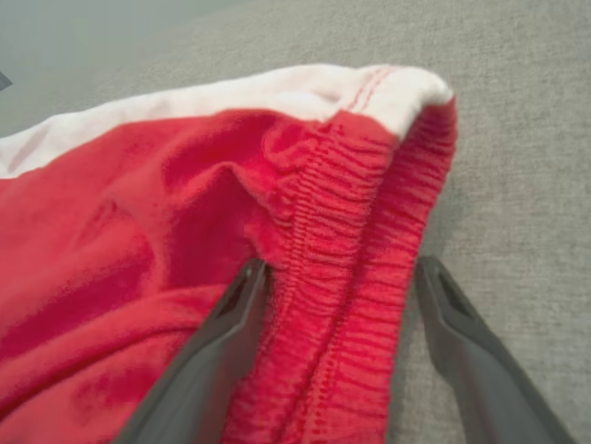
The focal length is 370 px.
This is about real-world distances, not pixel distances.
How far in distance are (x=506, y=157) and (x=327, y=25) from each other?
138mm

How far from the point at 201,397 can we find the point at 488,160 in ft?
0.33

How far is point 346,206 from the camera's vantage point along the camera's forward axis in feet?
0.31

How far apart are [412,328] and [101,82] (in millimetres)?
300

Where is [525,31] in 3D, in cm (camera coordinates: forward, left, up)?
(13.8, -9.0, 7.5)

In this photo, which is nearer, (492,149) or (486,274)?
(486,274)

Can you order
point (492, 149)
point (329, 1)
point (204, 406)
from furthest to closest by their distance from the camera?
point (329, 1)
point (492, 149)
point (204, 406)

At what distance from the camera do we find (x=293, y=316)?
9.7 cm

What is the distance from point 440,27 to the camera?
6.37 inches

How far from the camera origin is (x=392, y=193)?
100 millimetres

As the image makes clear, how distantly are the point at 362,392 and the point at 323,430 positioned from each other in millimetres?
12

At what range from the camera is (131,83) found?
10.48 inches

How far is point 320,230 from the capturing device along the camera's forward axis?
97 mm

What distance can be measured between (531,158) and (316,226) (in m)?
0.07

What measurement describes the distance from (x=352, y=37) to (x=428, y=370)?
6.37 inches

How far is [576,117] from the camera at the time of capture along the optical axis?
106 millimetres

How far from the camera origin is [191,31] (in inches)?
11.29

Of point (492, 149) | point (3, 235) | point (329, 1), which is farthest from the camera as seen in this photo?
point (329, 1)

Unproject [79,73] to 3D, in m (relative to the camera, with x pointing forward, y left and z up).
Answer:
(0.332, 0.184, 0.126)

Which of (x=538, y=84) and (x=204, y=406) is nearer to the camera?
(x=204, y=406)

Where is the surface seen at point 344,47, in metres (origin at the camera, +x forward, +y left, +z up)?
(0.182, -0.024, 0.085)

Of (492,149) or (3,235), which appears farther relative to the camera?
(3,235)

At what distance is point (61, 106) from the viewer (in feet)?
0.99
